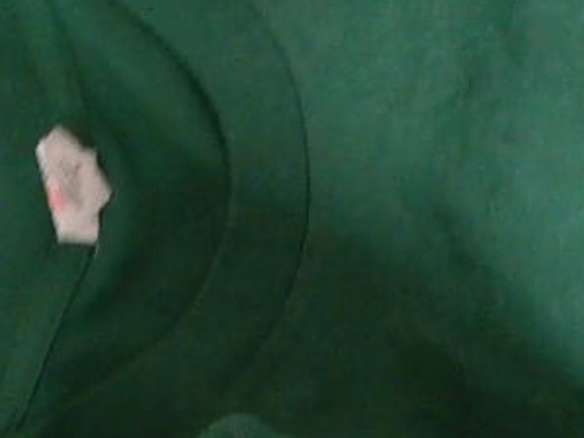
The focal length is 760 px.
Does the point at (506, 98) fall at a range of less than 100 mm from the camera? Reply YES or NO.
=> NO
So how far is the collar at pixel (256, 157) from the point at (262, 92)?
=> 18 mm
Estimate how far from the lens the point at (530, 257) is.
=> 220 mm
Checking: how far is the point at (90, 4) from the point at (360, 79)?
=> 78 mm
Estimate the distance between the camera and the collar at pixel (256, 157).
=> 213 mm
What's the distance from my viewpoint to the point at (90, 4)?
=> 210 mm
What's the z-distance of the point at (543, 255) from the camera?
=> 220 mm
